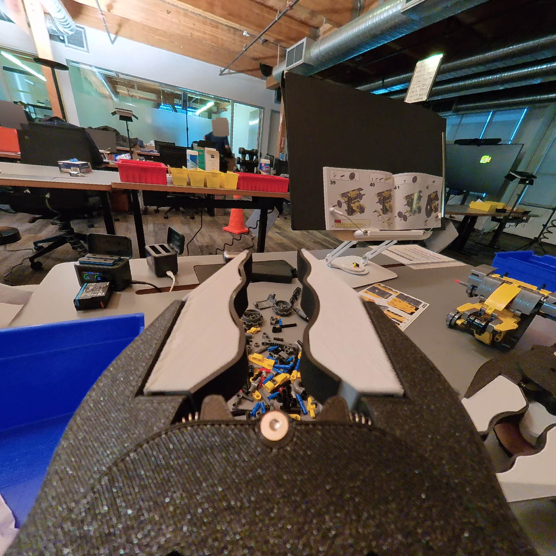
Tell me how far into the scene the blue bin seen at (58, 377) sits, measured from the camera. approximately 0.22 m
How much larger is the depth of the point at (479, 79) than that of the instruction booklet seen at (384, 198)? approximately 3.85 m
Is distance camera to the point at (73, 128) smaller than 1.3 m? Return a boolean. false
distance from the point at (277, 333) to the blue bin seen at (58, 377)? approximately 0.26 m
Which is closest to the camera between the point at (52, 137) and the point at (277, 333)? the point at (277, 333)
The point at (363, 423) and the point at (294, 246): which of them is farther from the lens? the point at (294, 246)
